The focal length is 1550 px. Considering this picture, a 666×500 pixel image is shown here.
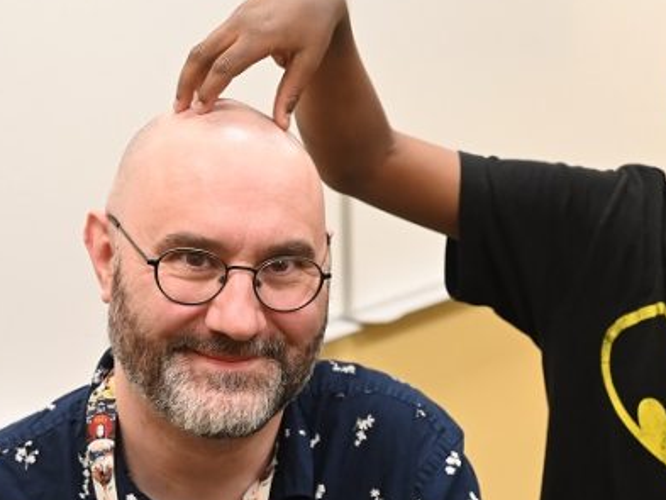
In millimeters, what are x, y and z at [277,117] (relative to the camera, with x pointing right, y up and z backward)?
(-49, 117, -1408)

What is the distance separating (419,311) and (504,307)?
193 centimetres

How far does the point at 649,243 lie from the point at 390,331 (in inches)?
77.0

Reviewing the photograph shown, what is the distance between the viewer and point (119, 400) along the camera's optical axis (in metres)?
1.42

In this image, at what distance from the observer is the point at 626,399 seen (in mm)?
1572

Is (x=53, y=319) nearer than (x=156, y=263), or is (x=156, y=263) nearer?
(x=156, y=263)

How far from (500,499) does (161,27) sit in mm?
1718

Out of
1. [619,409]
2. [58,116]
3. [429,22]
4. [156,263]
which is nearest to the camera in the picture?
[156,263]

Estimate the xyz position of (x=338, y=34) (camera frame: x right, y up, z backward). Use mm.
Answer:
(6, 208, -1530)

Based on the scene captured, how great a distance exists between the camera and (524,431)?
4.07 meters

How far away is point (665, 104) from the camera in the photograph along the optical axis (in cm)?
460

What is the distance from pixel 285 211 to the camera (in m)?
1.34

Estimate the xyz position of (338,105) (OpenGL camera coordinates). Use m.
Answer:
(0.01, 0.14, -1.56)

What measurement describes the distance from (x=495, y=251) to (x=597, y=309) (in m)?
0.13

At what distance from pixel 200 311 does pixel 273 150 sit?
155 mm

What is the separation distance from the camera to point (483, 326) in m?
3.89

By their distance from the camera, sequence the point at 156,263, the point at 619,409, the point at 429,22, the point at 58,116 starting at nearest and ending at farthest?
the point at 156,263, the point at 619,409, the point at 58,116, the point at 429,22

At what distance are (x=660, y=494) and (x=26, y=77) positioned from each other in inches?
53.8

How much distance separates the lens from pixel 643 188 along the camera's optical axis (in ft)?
5.42

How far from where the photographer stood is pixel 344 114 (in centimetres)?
157

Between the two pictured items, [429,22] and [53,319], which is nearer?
[53,319]

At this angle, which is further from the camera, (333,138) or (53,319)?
(53,319)

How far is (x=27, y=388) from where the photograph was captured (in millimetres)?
2587
